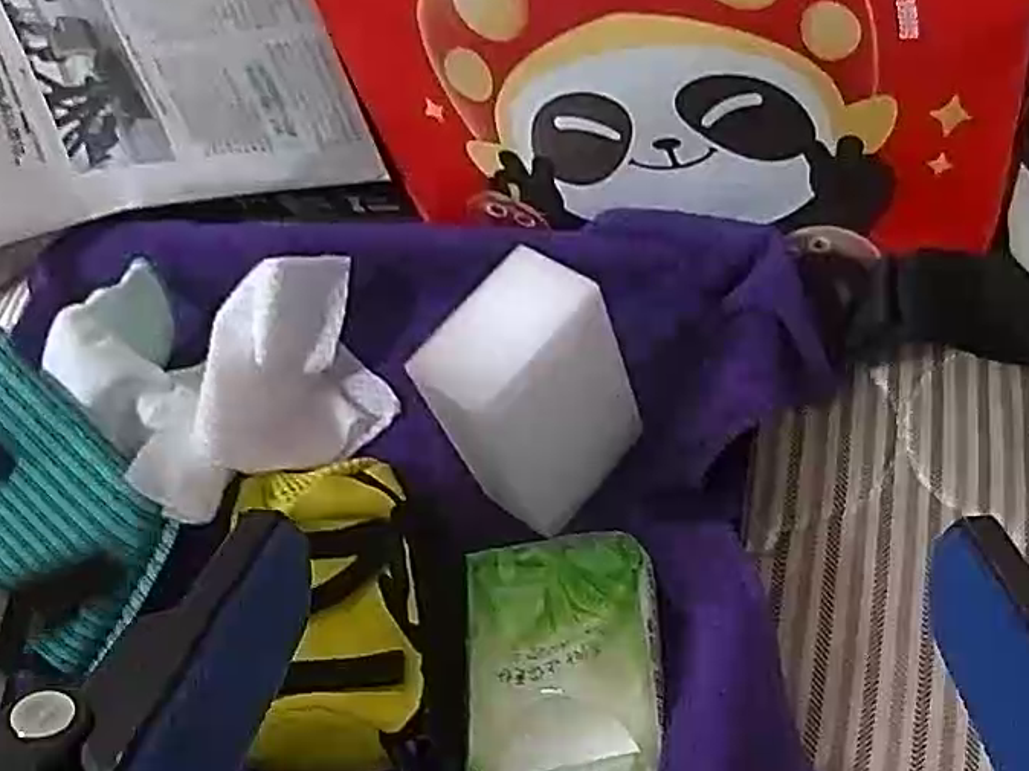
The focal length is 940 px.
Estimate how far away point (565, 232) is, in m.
0.332
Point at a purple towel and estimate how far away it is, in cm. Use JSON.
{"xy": [725, 686], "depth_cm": 22.2}
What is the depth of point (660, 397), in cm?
30.4
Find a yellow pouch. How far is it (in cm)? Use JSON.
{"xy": [341, 611], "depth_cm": 26.8}
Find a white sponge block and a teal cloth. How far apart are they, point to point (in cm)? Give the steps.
White sponge block: at (527, 396), depth ≈ 24.5 cm
Teal cloth: at (31, 504), depth ≈ 28.8 cm
Gap in the image plane ≈ 19.9 cm
Depth gap = 28.8 − 24.5 = 4.3 cm
Distance = √(gap in the image plane² + depth gap²) = √(19.9² + 4.3²) = 20.4 cm
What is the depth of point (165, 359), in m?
0.343
